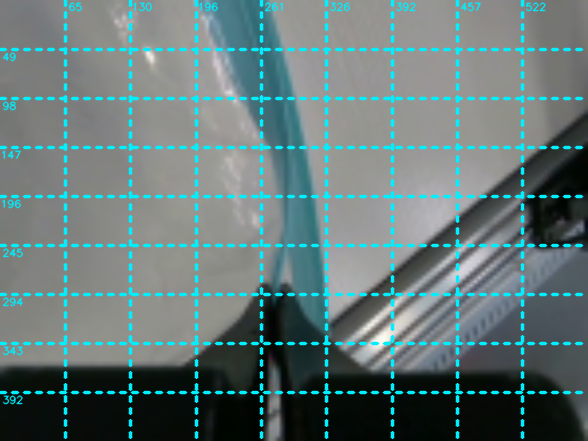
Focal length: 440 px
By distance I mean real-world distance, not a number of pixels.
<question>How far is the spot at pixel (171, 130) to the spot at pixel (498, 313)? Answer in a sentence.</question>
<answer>The actual distance between the spot at pixel (171, 130) and the spot at pixel (498, 313) is close to 38.2 centimeters.</answer>
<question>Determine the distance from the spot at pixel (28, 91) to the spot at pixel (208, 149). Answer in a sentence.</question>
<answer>The spot at pixel (28, 91) and the spot at pixel (208, 149) are 9.1 centimeters apart.</answer>
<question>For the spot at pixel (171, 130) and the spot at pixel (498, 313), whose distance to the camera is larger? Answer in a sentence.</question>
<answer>Of the spot at pixel (171, 130) and the spot at pixel (498, 313), the one sitting further away is the spot at pixel (498, 313).</answer>
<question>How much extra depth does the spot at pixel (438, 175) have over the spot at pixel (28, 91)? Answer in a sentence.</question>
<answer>Seen from the camera, the spot at pixel (438, 175) lies further off than the spot at pixel (28, 91) by about 14.9 centimeters.</answer>
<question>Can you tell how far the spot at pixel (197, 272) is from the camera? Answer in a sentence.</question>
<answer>Seen from the camera, the spot at pixel (197, 272) lies at a depth of 26.9 centimeters.</answer>
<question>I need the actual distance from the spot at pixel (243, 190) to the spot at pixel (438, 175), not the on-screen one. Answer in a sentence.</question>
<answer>Going straight from the spot at pixel (243, 190) to the spot at pixel (438, 175) covers 16.6 centimeters.</answer>
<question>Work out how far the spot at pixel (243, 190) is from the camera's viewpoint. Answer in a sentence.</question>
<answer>In camera coordinates, the spot at pixel (243, 190) has a depth of 26.6 centimeters.</answer>
